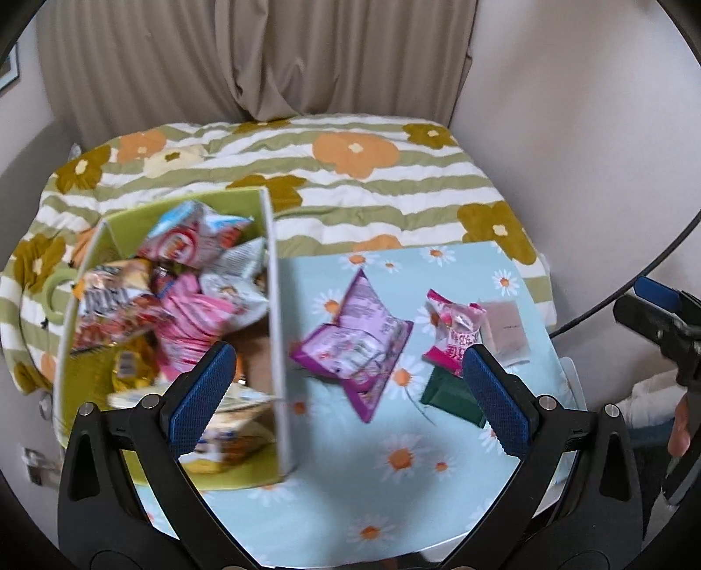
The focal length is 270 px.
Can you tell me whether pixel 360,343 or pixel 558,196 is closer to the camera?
Pixel 360,343
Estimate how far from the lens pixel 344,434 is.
Roughly 0.259 meters
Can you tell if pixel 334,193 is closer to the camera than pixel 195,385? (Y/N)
N
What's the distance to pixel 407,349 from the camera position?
Roughly 0.324 meters
